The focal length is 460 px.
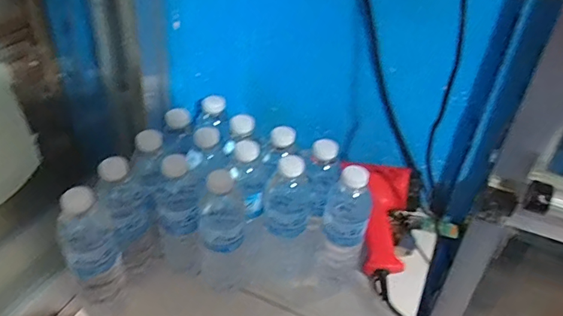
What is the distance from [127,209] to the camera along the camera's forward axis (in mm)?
598

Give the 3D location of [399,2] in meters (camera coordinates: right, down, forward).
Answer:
(0.165, -0.218, 0.648)

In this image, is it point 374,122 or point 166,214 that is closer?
point 166,214

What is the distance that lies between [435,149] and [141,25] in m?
0.503

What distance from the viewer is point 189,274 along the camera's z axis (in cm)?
65.7

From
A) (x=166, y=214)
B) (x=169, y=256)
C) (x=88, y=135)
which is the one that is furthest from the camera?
(x=88, y=135)

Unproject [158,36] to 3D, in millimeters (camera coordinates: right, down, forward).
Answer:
(-165, -163, 623)

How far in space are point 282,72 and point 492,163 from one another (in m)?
0.376

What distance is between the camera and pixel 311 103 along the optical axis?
0.828 meters

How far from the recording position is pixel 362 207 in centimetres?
59.7

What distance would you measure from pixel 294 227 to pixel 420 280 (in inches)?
9.89

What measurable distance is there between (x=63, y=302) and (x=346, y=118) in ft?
1.701

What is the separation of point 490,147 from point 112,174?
0.537 meters

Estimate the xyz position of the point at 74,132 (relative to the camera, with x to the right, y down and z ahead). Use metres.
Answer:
(-0.352, -0.043, 0.790)

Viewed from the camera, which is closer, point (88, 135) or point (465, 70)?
point (465, 70)

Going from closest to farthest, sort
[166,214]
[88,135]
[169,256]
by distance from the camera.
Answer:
1. [166,214]
2. [169,256]
3. [88,135]

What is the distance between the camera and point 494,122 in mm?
703

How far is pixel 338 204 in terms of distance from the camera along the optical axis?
0.606 metres

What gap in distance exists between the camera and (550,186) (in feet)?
2.083

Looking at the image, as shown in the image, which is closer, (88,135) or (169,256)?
(169,256)

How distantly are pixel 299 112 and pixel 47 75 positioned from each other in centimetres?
43.2

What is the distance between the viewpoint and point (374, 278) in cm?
70.1

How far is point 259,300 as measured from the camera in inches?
25.94
